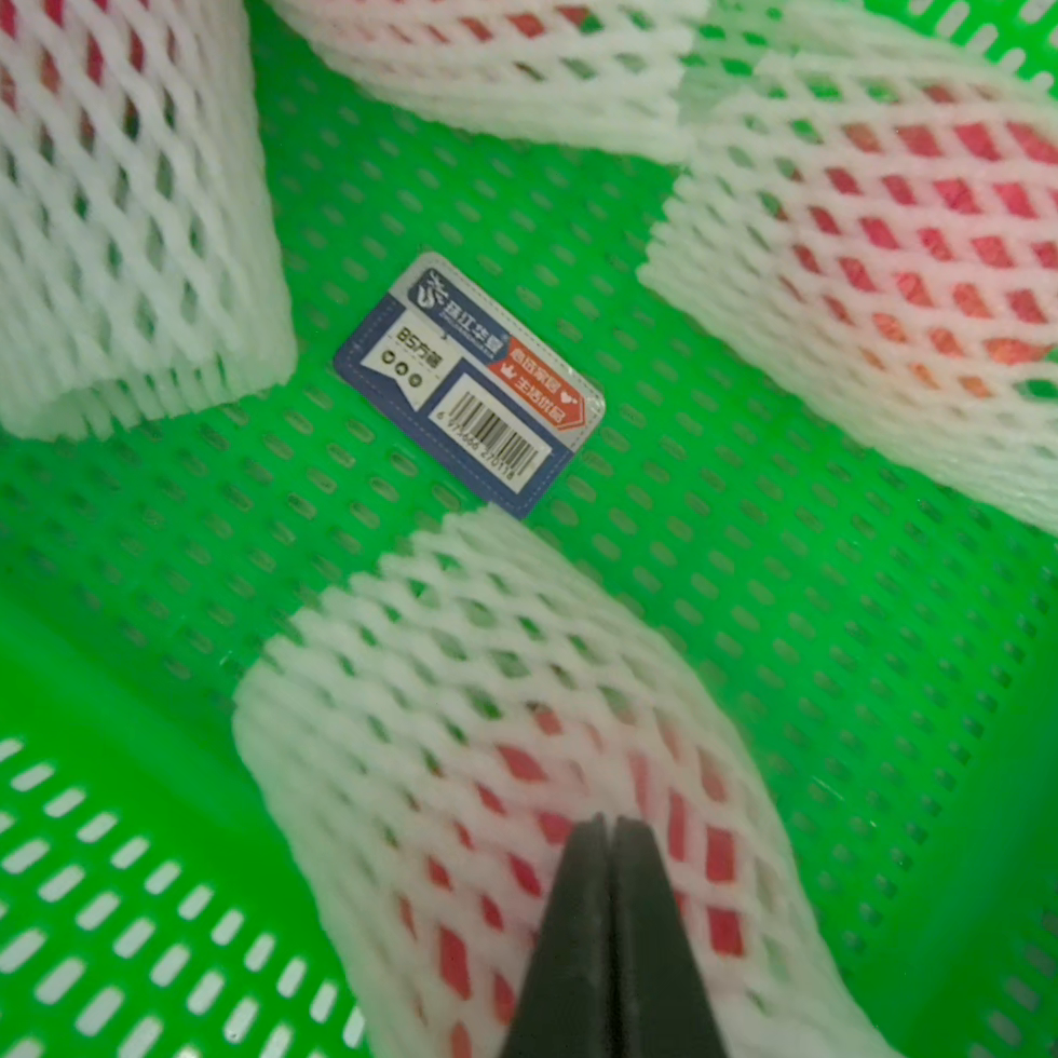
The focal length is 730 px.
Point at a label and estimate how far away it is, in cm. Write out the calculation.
Pixel: (470, 384)
Edges: (378, 304), (565, 465)
Apparent span = √((565 − 378)² + (465 − 304)²) = 247 px
Physical span ≈ 5.4 cm
Depth = focal length × physical span ÷ apparent span = 730 × 5.4 ÷ 247 = 16.0 cm
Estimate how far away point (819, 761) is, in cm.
16.4
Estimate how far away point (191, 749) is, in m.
0.15
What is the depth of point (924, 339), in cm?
12.3
